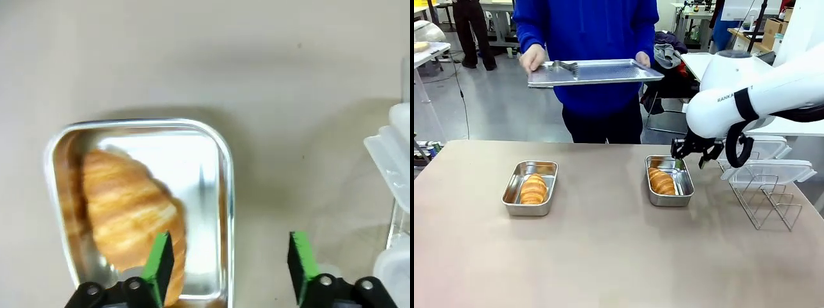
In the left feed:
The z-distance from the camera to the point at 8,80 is 224 mm.
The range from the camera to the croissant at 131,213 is 195 mm.
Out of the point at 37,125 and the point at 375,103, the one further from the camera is the point at 37,125.
